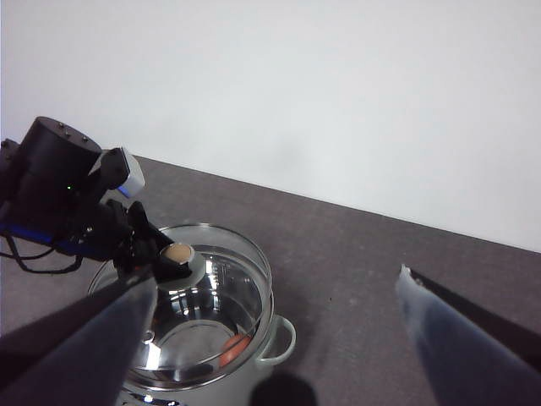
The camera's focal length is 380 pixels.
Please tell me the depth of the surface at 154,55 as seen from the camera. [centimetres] Roughly 90.0 cm from the viewpoint.
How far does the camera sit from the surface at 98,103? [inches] Its depth is about 41.0 in.
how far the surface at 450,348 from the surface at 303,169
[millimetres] It's about 833 mm.
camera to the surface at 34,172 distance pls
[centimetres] Roughly 34.3 cm.
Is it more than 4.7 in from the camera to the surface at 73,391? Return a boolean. false
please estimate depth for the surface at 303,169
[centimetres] 92.1 cm or so.
